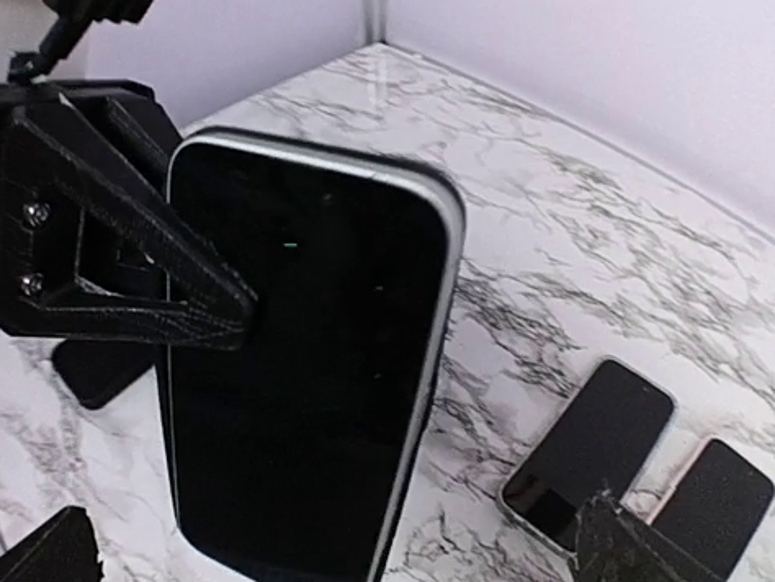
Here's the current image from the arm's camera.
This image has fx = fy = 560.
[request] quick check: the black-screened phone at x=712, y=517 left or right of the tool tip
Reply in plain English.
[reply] With respect to the fingers, the black-screened phone at x=712, y=517 is located on the right.
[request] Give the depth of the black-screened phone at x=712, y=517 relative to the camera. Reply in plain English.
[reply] The distance from the camera to the black-screened phone at x=712, y=517 is 28.7 cm.
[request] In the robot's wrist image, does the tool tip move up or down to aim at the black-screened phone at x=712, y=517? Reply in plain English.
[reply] As shown by the wrist cam, the gripper reaches the black-screened phone at x=712, y=517 in aim by moving down.
